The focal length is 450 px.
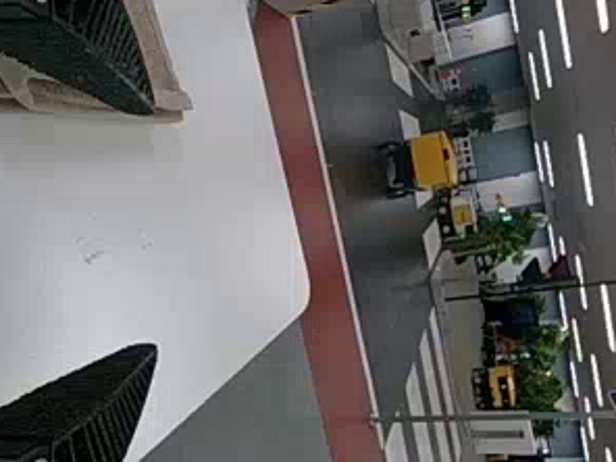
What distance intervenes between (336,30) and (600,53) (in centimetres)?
393.9

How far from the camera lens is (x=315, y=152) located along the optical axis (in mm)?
3114

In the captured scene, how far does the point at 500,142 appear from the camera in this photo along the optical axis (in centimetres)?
1342.9

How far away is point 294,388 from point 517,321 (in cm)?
1232.2

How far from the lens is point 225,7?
52.0cm

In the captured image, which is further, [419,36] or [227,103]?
[419,36]

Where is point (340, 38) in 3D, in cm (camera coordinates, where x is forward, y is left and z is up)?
(421.6, -30.8, 181.4)

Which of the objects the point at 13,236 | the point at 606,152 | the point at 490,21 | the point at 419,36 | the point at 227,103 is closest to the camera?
the point at 13,236

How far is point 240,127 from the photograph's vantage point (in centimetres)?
50.4

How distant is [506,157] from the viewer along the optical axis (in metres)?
13.469

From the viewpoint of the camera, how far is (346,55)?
14.255ft

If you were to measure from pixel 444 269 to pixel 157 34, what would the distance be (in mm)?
8072

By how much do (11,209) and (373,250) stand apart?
392.0cm

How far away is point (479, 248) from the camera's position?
845.2 centimetres

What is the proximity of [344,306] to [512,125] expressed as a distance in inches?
479.01

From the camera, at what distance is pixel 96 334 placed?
0.969 ft

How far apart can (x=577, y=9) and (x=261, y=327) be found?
8.011 meters

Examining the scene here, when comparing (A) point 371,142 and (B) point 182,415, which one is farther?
(A) point 371,142

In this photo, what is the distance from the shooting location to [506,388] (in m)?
8.419

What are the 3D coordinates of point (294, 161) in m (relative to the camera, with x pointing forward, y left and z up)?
(2.747, 0.077, 0.422)

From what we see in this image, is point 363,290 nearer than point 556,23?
Yes

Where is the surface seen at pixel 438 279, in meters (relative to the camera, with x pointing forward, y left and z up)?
(6.919, -2.028, -0.760)

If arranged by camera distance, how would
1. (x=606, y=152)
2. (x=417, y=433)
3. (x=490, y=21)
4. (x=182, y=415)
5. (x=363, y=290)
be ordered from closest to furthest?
(x=182, y=415), (x=363, y=290), (x=417, y=433), (x=606, y=152), (x=490, y=21)
